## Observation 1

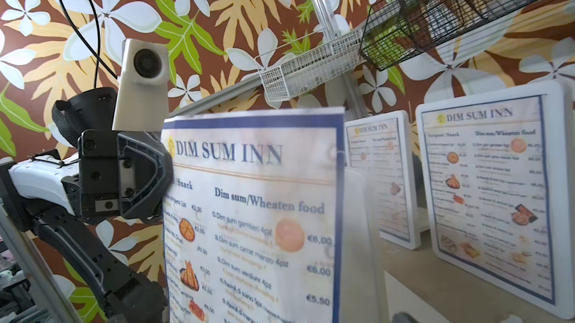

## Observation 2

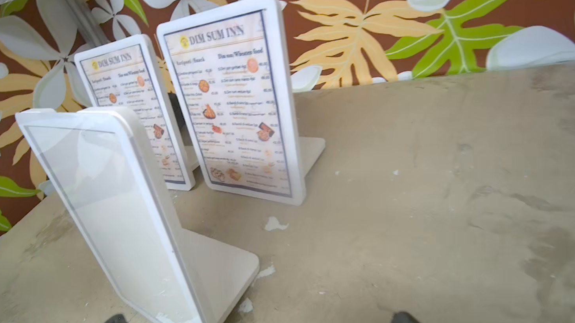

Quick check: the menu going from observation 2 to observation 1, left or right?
right
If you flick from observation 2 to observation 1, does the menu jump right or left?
right
